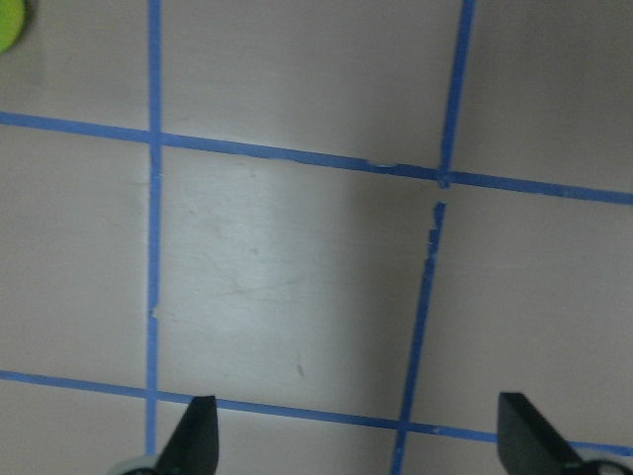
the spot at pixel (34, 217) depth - 393 mm
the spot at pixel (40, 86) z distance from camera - 366 mm
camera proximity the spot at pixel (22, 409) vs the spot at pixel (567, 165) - the spot at pixel (567, 165)
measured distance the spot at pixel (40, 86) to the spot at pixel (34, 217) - 109 mm
